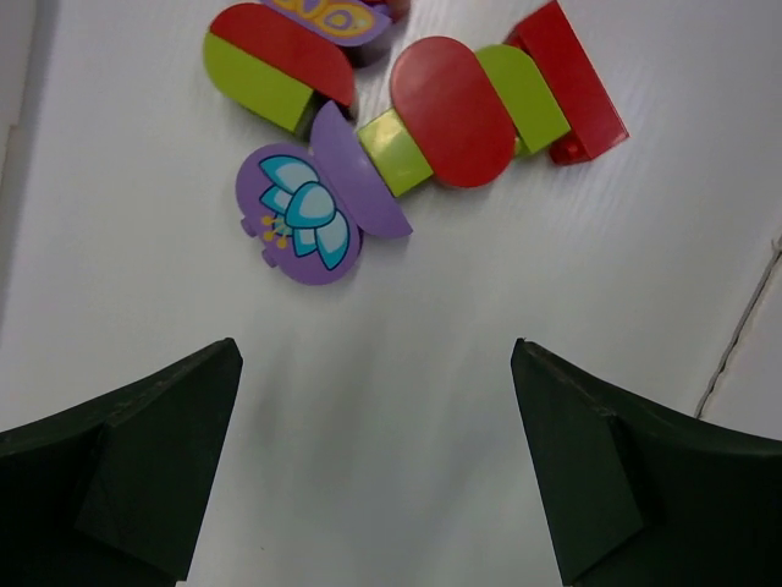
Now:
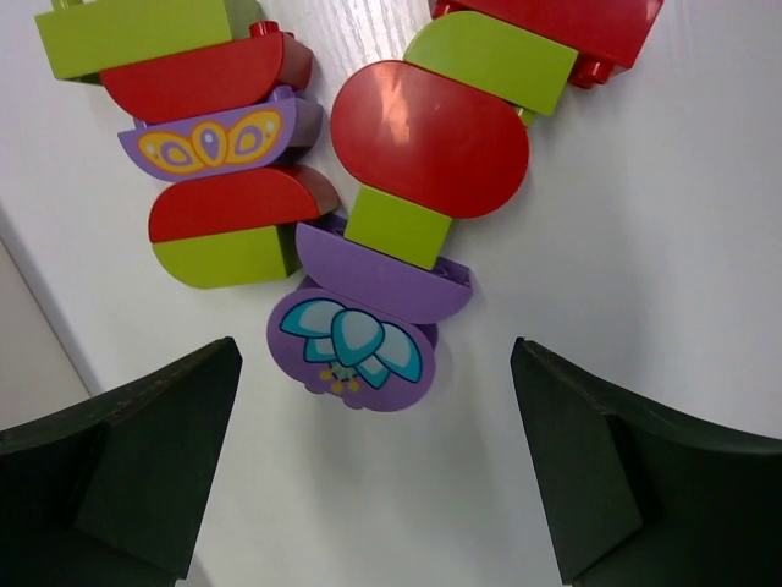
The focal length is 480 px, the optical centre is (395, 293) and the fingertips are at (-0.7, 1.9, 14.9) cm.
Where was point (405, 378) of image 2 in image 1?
[324, 262]
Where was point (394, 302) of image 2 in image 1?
[356, 201]
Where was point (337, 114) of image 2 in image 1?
[410, 52]
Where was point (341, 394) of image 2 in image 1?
[268, 243]
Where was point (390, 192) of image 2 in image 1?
[406, 126]
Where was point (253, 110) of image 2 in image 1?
[358, 4]
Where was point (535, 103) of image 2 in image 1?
[529, 139]
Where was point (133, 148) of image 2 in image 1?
out of view
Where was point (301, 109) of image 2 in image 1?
[386, 31]
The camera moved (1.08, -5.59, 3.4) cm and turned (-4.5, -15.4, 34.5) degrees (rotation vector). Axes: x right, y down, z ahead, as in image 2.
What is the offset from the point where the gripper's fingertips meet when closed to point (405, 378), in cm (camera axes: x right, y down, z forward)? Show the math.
Match in image 1: (324, 262)
Lens distortion: small
With the camera's turn undone = (324, 262) rotated by (4.5, 15.4, -34.5) degrees = (430, 234)
Parallax in y = 234 - 378 = -144 px
Pixels from centre = 234 - 293 = -59 px
Depth = (focal length * move down - pixels from centre * move ahead) / parallax = (480 * (-5.59) - (-59) * 3.4) / (-144) = (-2683.2 - (-200.6)) / (-144) = -2482.6 / (-144) = 17.2 cm
Right of the camera = (x - centre x) * depth / focal length = (405 - 395) * 17.2 / 480 = 0.4 cm
Down from the camera = (y - centre y) * depth / focal length = (378 - 293) * 17.2 / 480 = 3.0 cm
From the fingertips = (right, down, depth) - fingertips = (0.4, 3.0, 17.2) - (-0.7, 1.9, 14.9) = (1.1, 1.1, 2.3) cm
Between the fingers? no
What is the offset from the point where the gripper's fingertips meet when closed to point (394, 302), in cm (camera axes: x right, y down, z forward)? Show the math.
Match in image 1: (356, 201)
Lens distortion: small
With the camera's turn undone = (356, 201) rotated by (4.5, 15.4, -34.5) degrees = (421, 164)
Parallax in y = 164 - 302 = -138 px
Pixels from centre = 164 - 293 = -129 px
Depth = (focal length * move down - pixels from centre * move ahead) / parallax = (480 * (-5.59) - (-129) * 3.4) / (-138) = (-2683.2 - (-438.6)) / (-138) = -2244.6 / (-138) = 16.3 cm
Right of the camera = (x - centre x) * depth / focal length = (394 - 395) * 16.3 / 480 = 0.0 cm
Down from the camera = (y - centre y) * depth / focal length = (302 - 293) * 16.3 / 480 = 0.3 cm
From the fingertips = (right, down, depth) - fingertips = (0.0, 0.3, 16.3) - (-0.7, 1.9, 14.9) = (0.7, -1.6, 1.4) cm
Between the fingers? no
